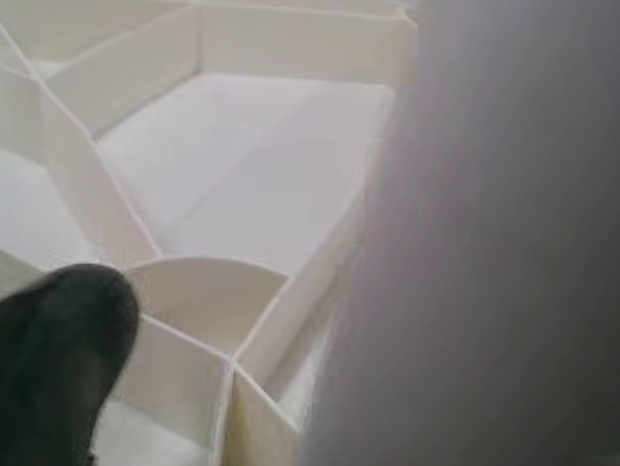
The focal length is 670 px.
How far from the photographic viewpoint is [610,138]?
8.9cm

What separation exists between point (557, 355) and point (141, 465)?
0.08 meters

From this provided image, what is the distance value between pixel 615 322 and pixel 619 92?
0.131 feet

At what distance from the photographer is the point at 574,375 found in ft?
0.22

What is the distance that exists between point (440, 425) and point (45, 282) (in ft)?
0.17

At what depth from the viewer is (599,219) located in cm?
7.0

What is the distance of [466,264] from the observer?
0.09 meters

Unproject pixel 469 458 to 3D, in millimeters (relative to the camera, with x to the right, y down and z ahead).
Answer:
(17, 24, 75)

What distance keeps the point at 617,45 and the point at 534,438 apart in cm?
5.7

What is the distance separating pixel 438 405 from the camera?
83mm

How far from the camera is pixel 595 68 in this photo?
0.10 metres

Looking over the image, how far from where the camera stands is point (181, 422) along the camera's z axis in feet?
0.42

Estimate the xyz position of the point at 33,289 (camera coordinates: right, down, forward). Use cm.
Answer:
(-3.4, 0.7, 8.0)

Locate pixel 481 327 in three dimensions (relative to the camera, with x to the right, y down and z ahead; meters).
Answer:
(0.020, 0.011, 0.082)

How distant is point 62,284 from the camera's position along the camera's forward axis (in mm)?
83

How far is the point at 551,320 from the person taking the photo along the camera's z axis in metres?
0.07

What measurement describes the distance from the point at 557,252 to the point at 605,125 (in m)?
0.03
